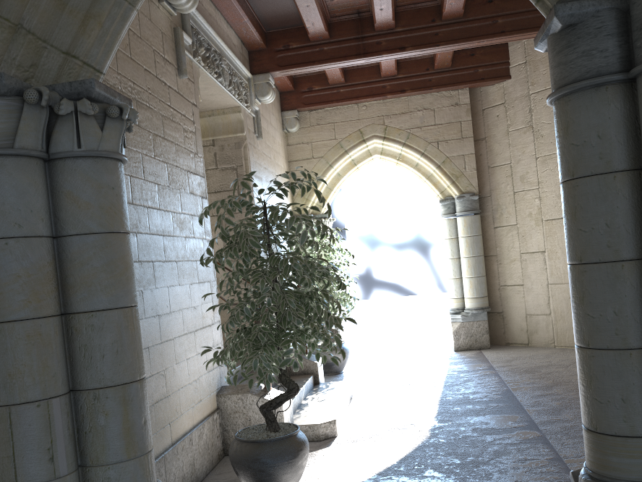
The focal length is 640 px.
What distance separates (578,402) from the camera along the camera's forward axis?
4.44 metres

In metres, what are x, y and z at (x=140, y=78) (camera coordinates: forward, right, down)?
(3.32, -0.93, -0.83)

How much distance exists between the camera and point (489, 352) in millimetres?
6997

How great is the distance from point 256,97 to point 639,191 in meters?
4.69

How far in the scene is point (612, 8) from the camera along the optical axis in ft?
5.59

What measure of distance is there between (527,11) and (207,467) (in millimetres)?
4591

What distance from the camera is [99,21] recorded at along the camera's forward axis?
1934 millimetres

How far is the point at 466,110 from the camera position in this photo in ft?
24.1

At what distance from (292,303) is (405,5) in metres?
3.83

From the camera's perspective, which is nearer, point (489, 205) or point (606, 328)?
point (606, 328)

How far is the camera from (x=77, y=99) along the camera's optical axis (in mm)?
1914

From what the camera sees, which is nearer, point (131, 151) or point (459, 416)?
point (131, 151)

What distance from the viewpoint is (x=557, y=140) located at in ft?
6.04

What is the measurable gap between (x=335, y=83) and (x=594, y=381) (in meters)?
6.05

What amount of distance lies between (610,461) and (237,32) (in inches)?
185

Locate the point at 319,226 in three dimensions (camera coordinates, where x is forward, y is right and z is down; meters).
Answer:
(3.34, -0.01, -0.07)

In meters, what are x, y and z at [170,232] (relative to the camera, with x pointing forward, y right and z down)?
(3.49, -0.82, -0.04)

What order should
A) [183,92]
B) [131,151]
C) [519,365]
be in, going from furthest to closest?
[519,365], [183,92], [131,151]

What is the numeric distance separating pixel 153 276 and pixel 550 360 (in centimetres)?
433

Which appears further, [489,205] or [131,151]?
[489,205]

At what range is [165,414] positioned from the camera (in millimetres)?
3111

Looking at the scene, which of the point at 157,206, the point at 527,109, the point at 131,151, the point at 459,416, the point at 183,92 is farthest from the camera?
the point at 527,109

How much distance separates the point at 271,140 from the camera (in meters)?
6.69
